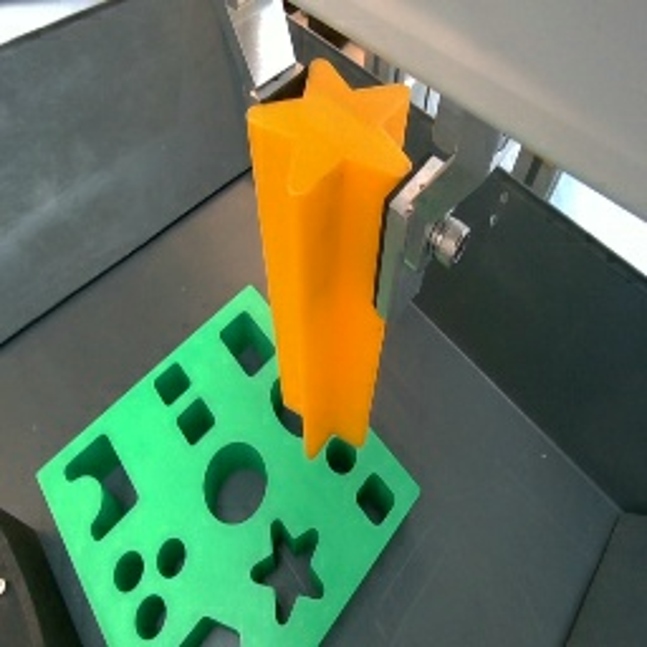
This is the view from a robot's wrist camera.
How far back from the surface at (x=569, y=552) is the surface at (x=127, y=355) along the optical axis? 3.0 inches
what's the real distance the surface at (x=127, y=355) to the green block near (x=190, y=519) 7.5 inches
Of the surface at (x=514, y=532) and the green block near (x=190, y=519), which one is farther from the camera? the surface at (x=514, y=532)
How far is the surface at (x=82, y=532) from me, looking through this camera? 12.3 inches
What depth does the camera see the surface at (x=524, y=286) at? 14.6 inches
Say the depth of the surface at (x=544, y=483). 15.5 inches
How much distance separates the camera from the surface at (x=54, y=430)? 15.8 inches
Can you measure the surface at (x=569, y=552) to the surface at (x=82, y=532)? 16.9 inches
